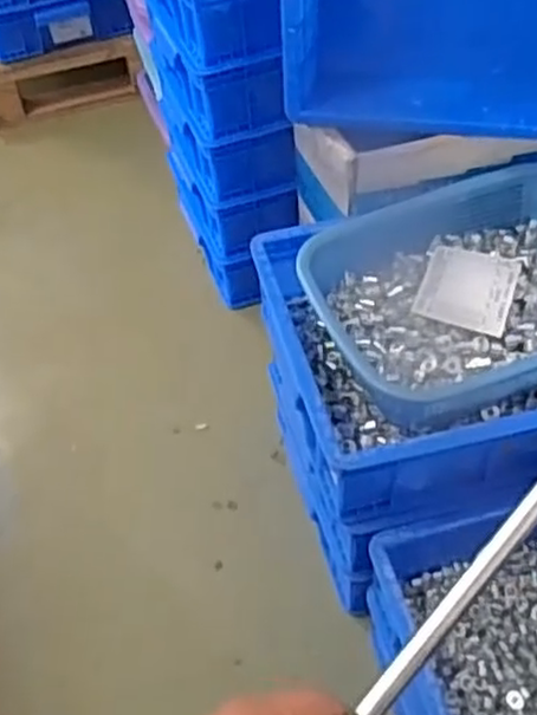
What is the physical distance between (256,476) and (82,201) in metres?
0.63

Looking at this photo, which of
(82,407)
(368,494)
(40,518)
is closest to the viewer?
(368,494)

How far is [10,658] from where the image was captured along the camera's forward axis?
3.026ft

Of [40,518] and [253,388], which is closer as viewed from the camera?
[40,518]

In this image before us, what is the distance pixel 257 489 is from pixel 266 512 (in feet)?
0.11

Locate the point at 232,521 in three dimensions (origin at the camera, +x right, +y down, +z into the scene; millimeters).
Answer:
(-46, 203, 1014)

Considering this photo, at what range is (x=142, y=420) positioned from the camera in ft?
3.65

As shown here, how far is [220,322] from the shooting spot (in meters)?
1.24

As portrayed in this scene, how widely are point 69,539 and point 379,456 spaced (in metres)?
0.48

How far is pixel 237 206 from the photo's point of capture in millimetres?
1098

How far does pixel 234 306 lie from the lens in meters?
1.22

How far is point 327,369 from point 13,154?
941mm

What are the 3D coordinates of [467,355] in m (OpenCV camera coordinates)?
(0.191, -0.004, 0.781)

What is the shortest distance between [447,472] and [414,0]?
52.4 centimetres

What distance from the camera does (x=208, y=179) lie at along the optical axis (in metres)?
1.07

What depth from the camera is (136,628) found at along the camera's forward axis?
3.065 feet

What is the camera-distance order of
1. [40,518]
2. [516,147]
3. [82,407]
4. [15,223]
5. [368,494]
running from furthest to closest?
[15,223] → [82,407] → [40,518] → [516,147] → [368,494]

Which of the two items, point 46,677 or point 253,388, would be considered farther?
point 253,388

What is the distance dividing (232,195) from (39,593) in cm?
56.4

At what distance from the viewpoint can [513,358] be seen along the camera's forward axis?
78.5 cm

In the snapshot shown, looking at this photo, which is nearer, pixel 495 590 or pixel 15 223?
pixel 495 590

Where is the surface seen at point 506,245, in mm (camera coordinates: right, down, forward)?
(264, -126, 892)

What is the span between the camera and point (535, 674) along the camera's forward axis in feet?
2.52
